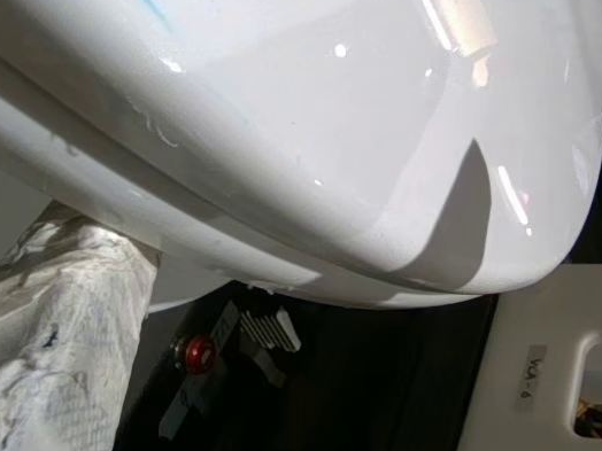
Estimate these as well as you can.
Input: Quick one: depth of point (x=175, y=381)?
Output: Close to 51.3 centimetres.
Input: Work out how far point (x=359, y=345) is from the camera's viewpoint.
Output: About 48.2 centimetres from the camera.
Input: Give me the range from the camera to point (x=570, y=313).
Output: Maybe 39.7 centimetres.
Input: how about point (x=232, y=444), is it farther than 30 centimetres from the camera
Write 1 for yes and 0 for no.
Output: 1
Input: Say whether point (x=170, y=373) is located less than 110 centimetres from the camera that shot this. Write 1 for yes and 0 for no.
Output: 1
